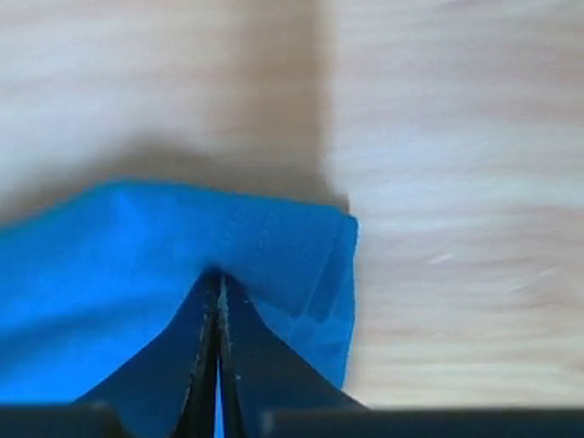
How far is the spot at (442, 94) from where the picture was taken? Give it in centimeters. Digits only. 13.5
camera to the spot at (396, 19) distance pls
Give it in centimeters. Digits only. 12.9
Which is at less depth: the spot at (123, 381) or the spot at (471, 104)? spot at (123, 381)
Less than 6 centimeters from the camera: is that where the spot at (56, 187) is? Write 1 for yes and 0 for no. 0
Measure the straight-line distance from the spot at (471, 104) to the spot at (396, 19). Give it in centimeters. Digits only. 2.3
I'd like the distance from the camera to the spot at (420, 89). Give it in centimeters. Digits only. 13.4
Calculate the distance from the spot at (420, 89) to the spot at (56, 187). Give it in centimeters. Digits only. 7.9
